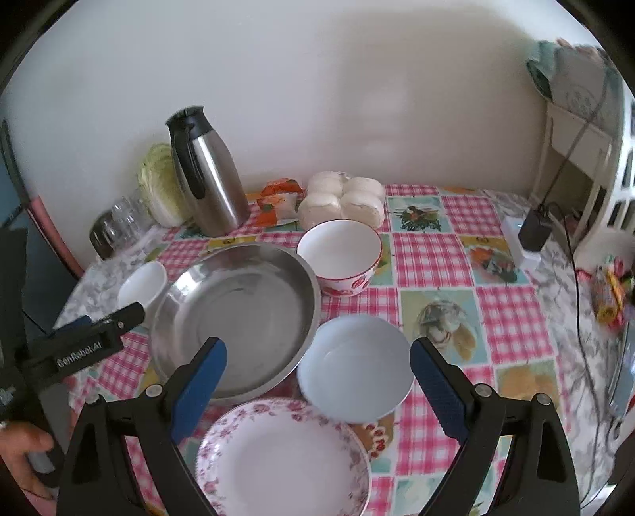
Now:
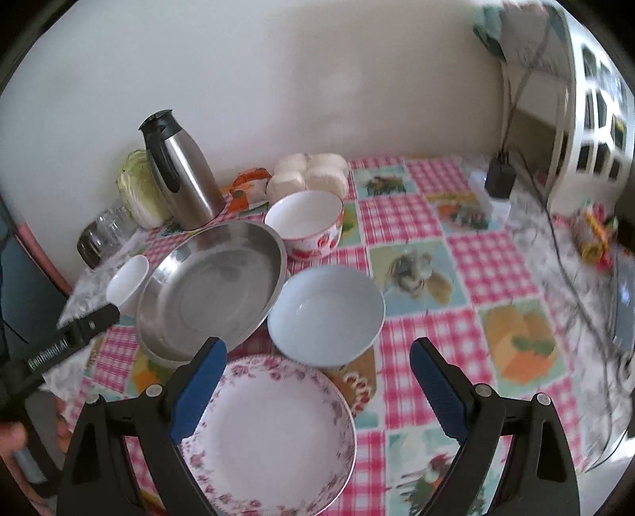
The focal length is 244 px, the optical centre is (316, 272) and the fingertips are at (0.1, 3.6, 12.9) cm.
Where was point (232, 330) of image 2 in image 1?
[255, 366]
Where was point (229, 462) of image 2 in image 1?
[243, 493]
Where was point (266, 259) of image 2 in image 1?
[296, 292]
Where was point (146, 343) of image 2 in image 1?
[161, 366]
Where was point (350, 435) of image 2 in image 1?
[365, 481]
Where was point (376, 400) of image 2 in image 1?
[391, 448]
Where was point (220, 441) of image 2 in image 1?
[236, 472]
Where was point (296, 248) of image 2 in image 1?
[329, 286]
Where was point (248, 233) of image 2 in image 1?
[278, 260]
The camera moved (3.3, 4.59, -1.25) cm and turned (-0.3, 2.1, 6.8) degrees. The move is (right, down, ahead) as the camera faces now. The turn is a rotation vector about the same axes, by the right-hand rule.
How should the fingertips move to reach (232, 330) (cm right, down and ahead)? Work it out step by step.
Match in image 1: (255, 366)
Lens distortion: too large to triangulate
Estimated depth ≈ 26.5 cm
Right of the camera ≈ -9.7 cm
Down from the camera ≈ 6.6 cm
From the fingertips = (right, down, depth) − fingertips = (-9.7, 6.6, 26.5) − (0.1, 3.6, 12.9) = (-9.8, 3.0, 13.6) cm
If I closed now, would that point be between the fingertips? no
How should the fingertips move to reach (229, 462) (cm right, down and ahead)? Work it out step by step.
Match in image 1: (243, 493)
Lens distortion: too large to triangulate
Estimated depth ≈ 18.4 cm
Right of the camera ≈ -8.9 cm
Down from the camera ≈ 19.7 cm
From the fingertips = (right, down, depth) − fingertips = (-8.9, 19.7, 18.4) − (0.1, 3.6, 12.9) = (-9.0, 16.1, 5.5) cm
If I closed now, would that point be between the fingertips? no
